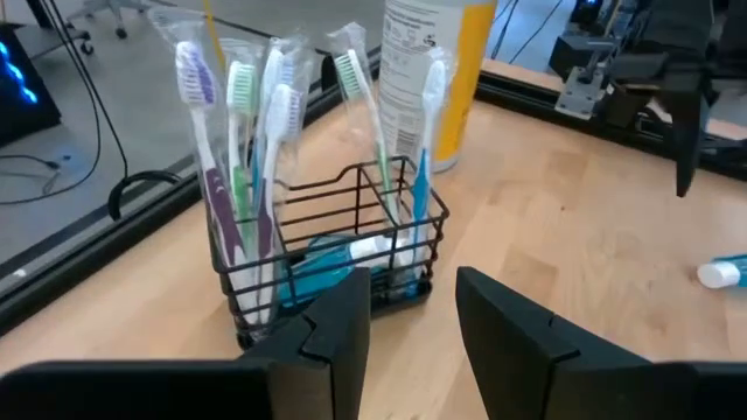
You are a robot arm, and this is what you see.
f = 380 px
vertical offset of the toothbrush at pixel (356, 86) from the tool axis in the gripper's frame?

49 mm up

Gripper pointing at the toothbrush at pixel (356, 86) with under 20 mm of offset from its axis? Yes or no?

no

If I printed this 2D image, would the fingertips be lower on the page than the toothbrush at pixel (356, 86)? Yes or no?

yes

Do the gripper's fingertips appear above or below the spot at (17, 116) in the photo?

below

